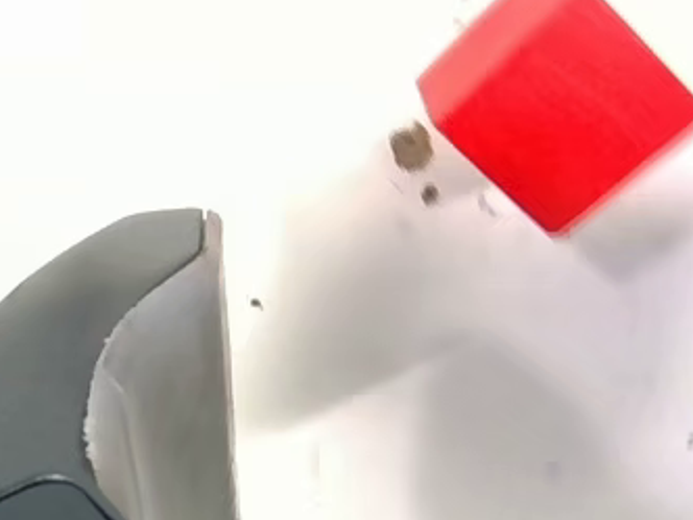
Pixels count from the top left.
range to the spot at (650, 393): 0.262 meters.
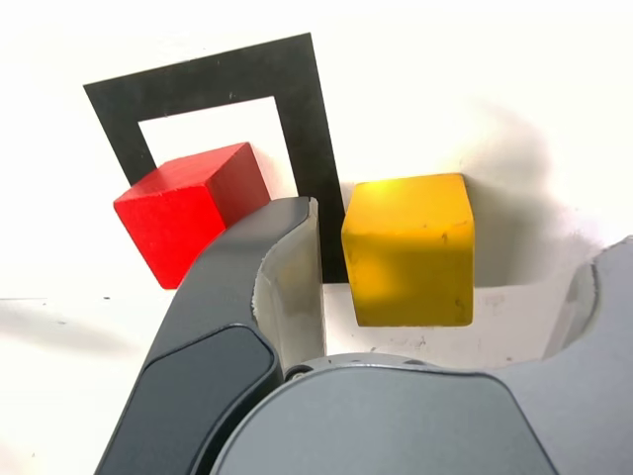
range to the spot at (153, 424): 0.061 meters.
